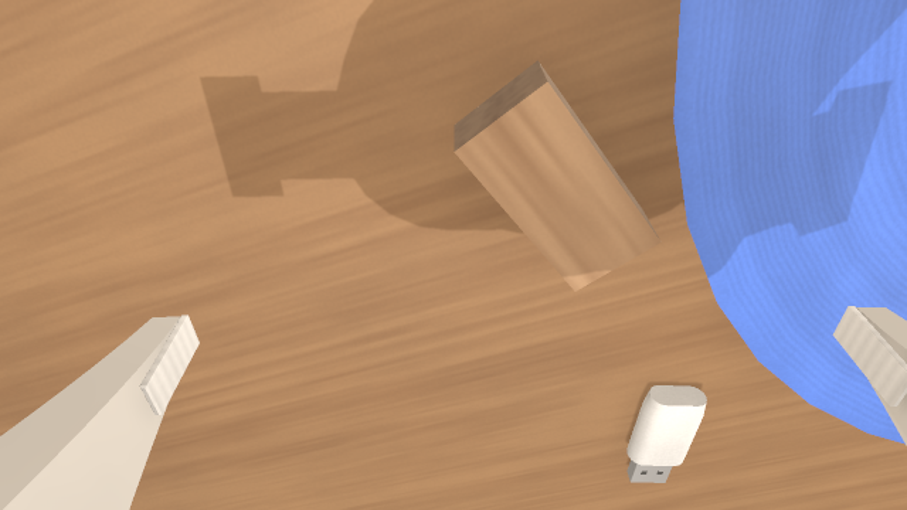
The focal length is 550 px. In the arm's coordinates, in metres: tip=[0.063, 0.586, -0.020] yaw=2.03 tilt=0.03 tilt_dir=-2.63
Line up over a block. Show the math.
Block: at (553, 179)
Spot straight below the gripper: (497, 195)
Offset right in the image ≈ 0.010 m
Offset up in the image ≈ 0.011 m
Image right, in the arm's axes = (cos(yaw), sin(yaw)) = (cos(2.03), sin(2.03)) = (-0.443, 0.896)
Image up, in the arm's axes = (-sin(yaw), cos(yaw)) = (-0.896, -0.443)
Move = offset right × image right + offset up × image up = 0.010 × (-0.443, 0.896) + 0.011 × (-0.896, -0.443) = (-0.014, 0.004) m
New position = tip + move = (0.063, 0.586) + (-0.014, 0.004) = (0.049, 0.590) m
Distance to move = √((-0.014)² + 0.004²) = 0.015 m
Lined up before moving (within 0.02 m)? 0.015 < 0.02, so yes
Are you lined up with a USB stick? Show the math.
USB stick: at (663, 431)
Spot straight below the gripper: (497, 195)
Offset right in the image ≈ 0.052 m
Offset up in the image ≈ -0.077 m
Image right, in the arm's axes = (cos(yaw), sin(yaw)) = (cos(2.03), sin(2.03)) = (-0.443, 0.896)
Image up, in the arm's axes = (-sin(yaw), cos(yaw)) = (-0.896, -0.443)
Move = offset right × image right + offset up × image up = 0.052 × (-0.443, 0.896) + (-0.077) × (-0.896, -0.443) = (0.046, 0.081) m
New position = tip + move = (0.063, 0.586) + (0.046, 0.081) = (0.109, 0.667) m
Distance to move = √(0.046² + 0.081²) = 0.093 m
Lined up (within 0.02 m)? 0.093 ≥ 0.02, so no
